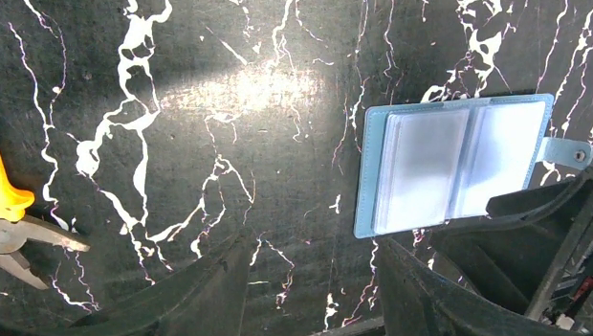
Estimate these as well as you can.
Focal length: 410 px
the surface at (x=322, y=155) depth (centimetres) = 27.6
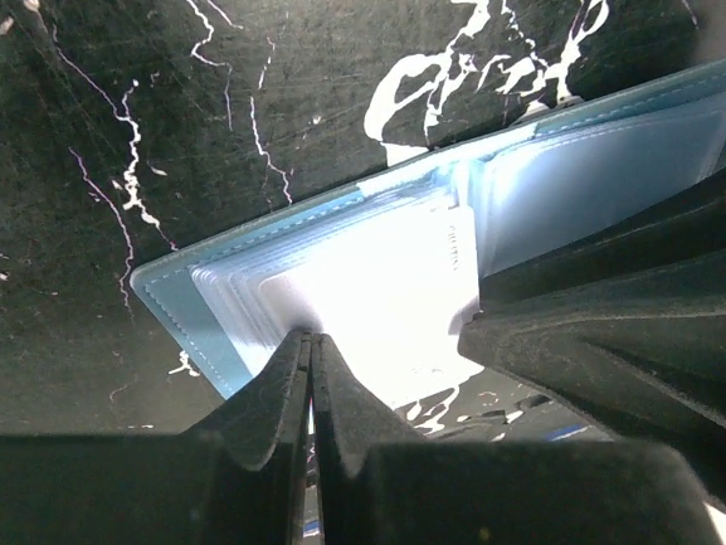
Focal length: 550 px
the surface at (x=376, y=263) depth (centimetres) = 13.9
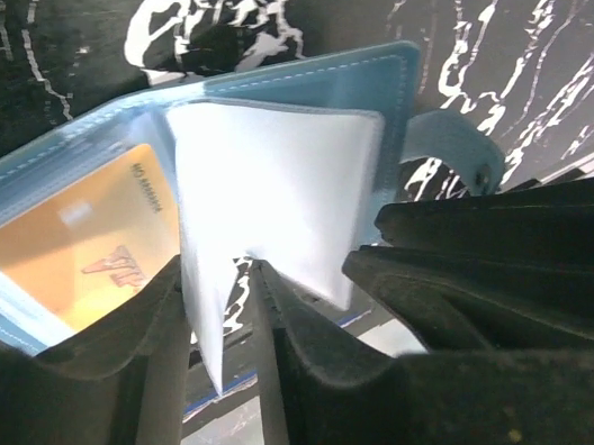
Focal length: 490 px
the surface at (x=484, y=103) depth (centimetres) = 27.1
